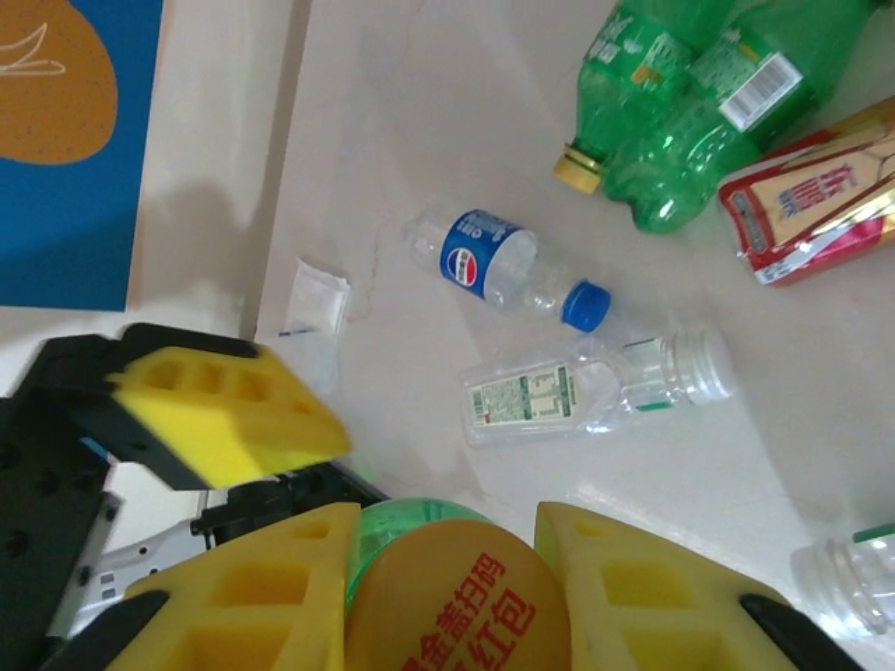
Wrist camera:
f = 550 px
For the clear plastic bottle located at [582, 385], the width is 56 millimetres.
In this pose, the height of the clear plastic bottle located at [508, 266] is 60 millimetres.
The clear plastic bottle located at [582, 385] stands 62 millimetres high.
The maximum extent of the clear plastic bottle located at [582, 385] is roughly 158 millimetres.
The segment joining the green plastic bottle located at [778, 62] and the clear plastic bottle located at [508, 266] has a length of 173 millimetres.
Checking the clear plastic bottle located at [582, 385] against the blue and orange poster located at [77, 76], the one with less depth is the clear plastic bottle.
